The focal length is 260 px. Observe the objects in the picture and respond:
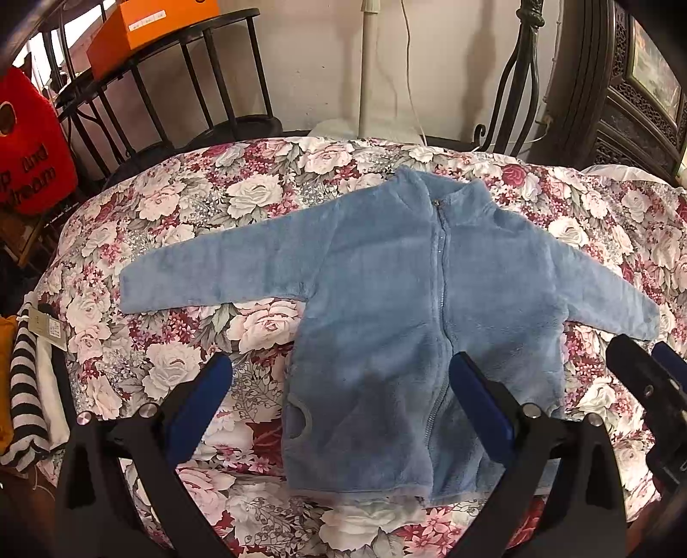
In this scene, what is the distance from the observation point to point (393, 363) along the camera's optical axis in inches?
10.91

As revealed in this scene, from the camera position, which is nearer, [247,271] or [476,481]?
[476,481]

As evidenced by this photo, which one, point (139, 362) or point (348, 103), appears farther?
point (348, 103)

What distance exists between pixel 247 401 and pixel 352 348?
5.46 inches

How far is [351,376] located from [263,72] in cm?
102.3

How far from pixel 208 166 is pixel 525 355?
0.628 meters

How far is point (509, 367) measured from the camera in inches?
10.12

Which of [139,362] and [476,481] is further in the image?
[139,362]

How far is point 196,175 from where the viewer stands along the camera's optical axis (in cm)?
43.6

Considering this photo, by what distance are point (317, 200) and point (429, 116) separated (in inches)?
28.88

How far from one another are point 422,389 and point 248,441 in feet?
0.662

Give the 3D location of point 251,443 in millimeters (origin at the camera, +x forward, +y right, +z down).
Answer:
(246, -100, 174)

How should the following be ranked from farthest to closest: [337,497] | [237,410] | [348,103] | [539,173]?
[348,103]
[539,173]
[237,410]
[337,497]

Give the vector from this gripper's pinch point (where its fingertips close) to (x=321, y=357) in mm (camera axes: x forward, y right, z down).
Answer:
(156, -21, 43)

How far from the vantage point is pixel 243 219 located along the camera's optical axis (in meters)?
0.396

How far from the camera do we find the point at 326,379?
0.272 metres

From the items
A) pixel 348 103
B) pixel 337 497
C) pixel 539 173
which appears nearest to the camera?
pixel 337 497

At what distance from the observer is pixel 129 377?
27.8cm

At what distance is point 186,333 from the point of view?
314 mm

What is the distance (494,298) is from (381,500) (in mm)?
276

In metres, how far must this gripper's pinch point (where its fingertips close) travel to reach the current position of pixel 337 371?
0.155

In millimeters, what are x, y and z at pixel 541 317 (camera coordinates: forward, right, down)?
(283, 278, 40)

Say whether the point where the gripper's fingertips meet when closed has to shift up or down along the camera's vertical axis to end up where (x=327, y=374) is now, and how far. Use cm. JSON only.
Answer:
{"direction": "down", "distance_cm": 5.8}

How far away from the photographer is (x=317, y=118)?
86.8 centimetres

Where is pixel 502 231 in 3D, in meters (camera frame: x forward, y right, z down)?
(0.337, 0.245, -0.087)

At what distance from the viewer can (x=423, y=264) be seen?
13.11 inches

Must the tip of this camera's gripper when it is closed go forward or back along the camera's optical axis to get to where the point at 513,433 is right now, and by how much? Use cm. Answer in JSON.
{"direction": "back", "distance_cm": 7.4}
